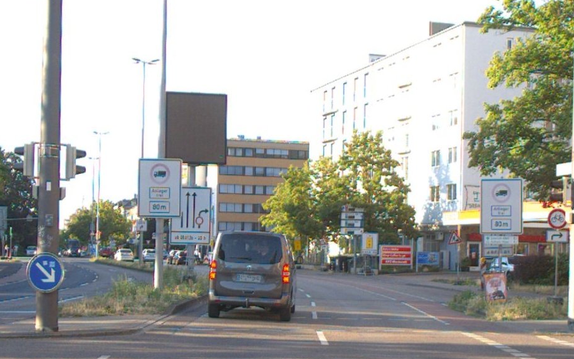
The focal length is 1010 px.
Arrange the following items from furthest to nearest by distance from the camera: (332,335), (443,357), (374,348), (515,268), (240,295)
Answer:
(515,268) → (240,295) → (332,335) → (374,348) → (443,357)

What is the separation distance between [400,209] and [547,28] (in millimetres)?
37655

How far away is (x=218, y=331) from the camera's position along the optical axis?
1954 cm

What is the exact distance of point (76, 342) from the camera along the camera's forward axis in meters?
16.5

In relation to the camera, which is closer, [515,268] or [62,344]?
[62,344]

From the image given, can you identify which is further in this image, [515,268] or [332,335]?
[515,268]

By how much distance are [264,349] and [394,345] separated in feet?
9.00

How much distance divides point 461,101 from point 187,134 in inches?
1693

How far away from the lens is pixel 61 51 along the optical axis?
17844 millimetres

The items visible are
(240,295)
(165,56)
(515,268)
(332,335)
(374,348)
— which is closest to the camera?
(374,348)

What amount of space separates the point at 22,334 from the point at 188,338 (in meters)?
2.93

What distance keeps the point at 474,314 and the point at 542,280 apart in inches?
830

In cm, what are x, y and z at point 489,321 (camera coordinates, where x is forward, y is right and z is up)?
(2652, 530, -355)

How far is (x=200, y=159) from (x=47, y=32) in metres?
22.5

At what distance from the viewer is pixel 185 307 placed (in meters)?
25.2

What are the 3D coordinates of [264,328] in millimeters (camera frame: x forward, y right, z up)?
(20884, -467, -2940)

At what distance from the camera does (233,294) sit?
70.6 ft

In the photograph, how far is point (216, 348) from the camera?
1619cm

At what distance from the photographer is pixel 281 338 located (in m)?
18.6

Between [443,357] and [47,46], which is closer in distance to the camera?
[443,357]

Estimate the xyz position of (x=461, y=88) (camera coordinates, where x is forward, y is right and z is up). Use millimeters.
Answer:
(79289, 13536, 6696)

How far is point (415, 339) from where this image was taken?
19321 millimetres

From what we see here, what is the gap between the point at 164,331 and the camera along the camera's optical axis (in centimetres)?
1898
